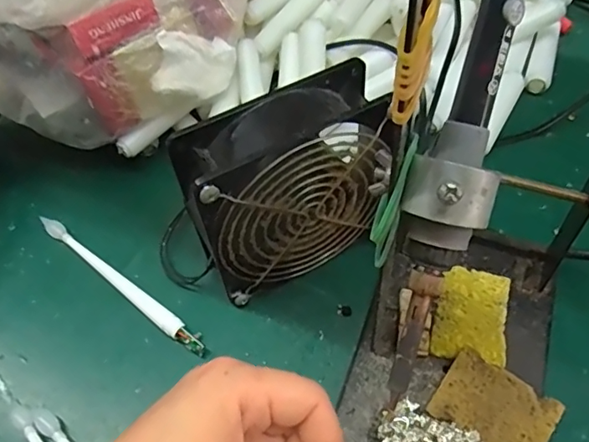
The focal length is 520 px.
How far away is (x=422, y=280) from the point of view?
19.7cm

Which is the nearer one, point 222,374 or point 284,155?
point 222,374

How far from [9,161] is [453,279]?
1.144 ft

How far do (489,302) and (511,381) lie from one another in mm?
49

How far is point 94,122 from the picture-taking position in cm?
35.1

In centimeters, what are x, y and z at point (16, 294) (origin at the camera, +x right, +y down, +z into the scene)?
(-18.5, 4.9, 34.8)

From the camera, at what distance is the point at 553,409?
0.858 ft

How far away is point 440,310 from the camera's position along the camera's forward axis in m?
0.303

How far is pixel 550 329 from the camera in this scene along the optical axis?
0.301m

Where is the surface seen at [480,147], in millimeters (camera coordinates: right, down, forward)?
(66, -26, 185)

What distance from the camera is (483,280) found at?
0.312 metres

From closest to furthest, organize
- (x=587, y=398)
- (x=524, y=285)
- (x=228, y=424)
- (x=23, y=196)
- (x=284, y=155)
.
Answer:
1. (x=228, y=424)
2. (x=284, y=155)
3. (x=587, y=398)
4. (x=524, y=285)
5. (x=23, y=196)

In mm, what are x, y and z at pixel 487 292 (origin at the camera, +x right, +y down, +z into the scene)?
(114, 42, 307)

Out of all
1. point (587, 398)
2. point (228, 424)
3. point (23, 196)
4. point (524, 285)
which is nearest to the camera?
point (228, 424)

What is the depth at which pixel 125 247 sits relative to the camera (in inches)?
14.37

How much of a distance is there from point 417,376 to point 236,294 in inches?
4.62

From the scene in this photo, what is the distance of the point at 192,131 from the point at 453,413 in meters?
0.197

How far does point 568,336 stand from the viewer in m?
0.300

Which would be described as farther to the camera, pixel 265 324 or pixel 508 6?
pixel 265 324

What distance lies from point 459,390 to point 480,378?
0.013 metres

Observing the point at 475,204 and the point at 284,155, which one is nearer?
the point at 475,204

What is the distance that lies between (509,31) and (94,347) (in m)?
0.282

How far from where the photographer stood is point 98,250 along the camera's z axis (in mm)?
368
